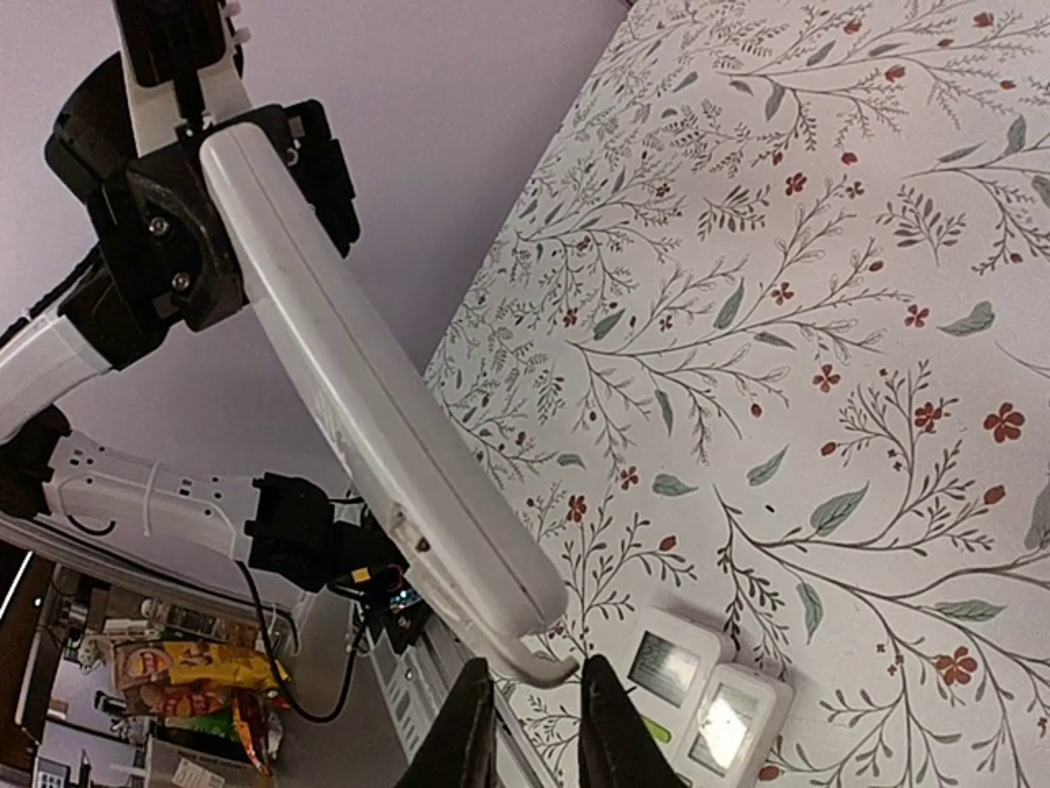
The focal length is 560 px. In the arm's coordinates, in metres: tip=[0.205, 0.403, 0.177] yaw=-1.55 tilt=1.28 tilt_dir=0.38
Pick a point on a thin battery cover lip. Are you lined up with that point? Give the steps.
Thin battery cover lip: pixel (548, 668)
Where the gripper would land, going straight down: (858, 681)
Gap right in the picture ~ 0.009 m (measured parallel to the ground, though from here the point appears left of the landing spot)
Gap up in the picture ~ 0.000 m
Picture right, in the arm's axes = (cos(yaw), sin(yaw)) = (cos(-1.55), sin(-1.55)) = (0.021, -1.000)
Picture up, in the arm's axes = (-sin(yaw), cos(yaw)) = (1.000, 0.021)
Move = gap right * picture right + gap up * picture up = 0.009 * (0.021, -1.000) + 0.000 * (1.000, 0.021) = (0.000, -0.009) m
New position = tip + move = (0.205, 0.403) + (0.000, -0.009) = (0.205, 0.394) m
Distance to move = sqrt(0.000**2 + (-0.009)**2) = 0.009 m
Lined up (within 0.02 m)? 0.009 < 0.02, so yes
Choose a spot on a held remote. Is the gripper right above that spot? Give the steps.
Held remote: pixel (666, 673)
Where the gripper would land, going straight down: (858, 681)
Gap right in the picture ~ -0.085 m
Gap up in the picture ~ 0.025 m
Picture right, in the arm's axes = (cos(yaw), sin(yaw)) = (cos(-1.55), sin(-1.55)) = (0.021, -1.000)
Picture up, in the arm's axes = (-sin(yaw), cos(yaw)) = (1.000, 0.021)
Move = gap right * picture right + gap up * picture up = -0.085 * (0.021, -1.000) + 0.025 * (1.000, 0.021) = (0.023, 0.086) m
New position = tip + move = (0.205, 0.403) + (0.023, 0.086) = (0.228, 0.489) m
Distance to move = sqrt(0.023**2 + 0.086**2) = 0.089 m
Lined up (within 0.02 m)? 0.089 >= 0.02, so no
